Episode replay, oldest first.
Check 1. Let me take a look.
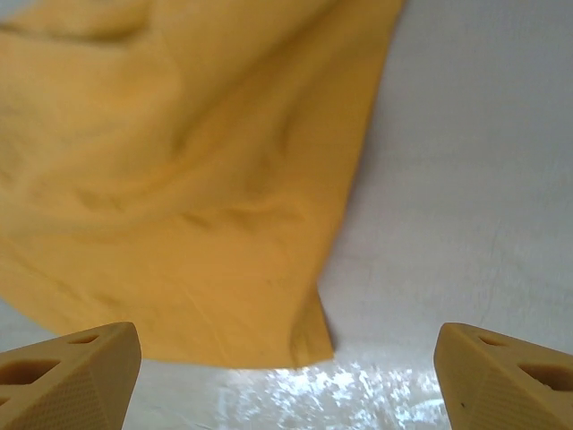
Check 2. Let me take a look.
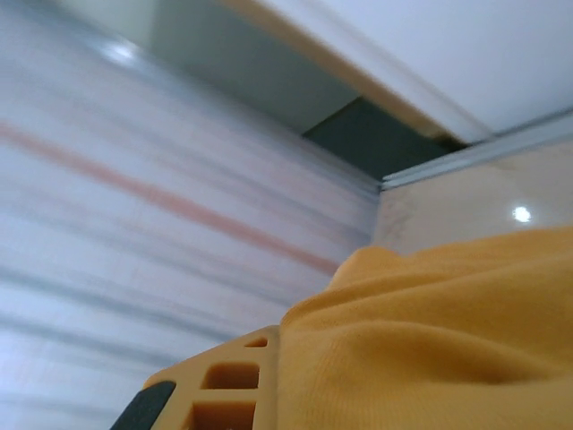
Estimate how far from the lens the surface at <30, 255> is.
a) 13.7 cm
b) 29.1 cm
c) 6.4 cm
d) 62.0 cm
d
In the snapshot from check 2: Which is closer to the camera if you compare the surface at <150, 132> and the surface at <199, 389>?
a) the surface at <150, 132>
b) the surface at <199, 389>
b
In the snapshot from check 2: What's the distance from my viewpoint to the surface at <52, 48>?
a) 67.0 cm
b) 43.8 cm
a
